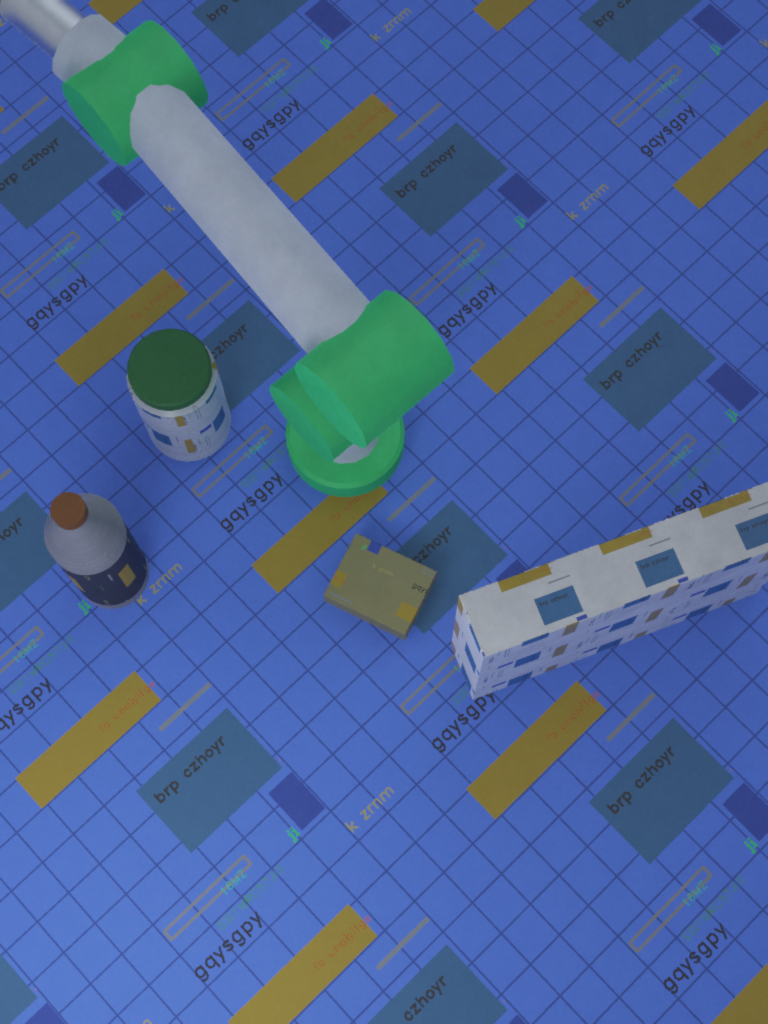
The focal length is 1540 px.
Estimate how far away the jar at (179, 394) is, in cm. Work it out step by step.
Physical span ~ 8.0 cm
Opposite edges: (137, 408), (220, 381)
Span in pixels = sqrt((220 - 137)**2 + (408 - 381)**2) = 87 px
Depth = focal length * physical span / span in pixels = 1540 * 8.0 / 87 = 141.6 cm
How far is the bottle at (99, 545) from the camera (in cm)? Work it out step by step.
Physical span ~ 6.6 cm
Opposite edges: (64, 569), (127, 527)
Span in pixels = sqrt((127 - 64)**2 + (569 - 527)**2) = 76 px
Depth = focal length * physical span / span in pixels = 1540 * 6.6 / 76 = 133.7 cm
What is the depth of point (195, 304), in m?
1.589
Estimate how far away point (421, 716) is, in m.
1.461
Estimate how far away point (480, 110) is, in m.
1.652
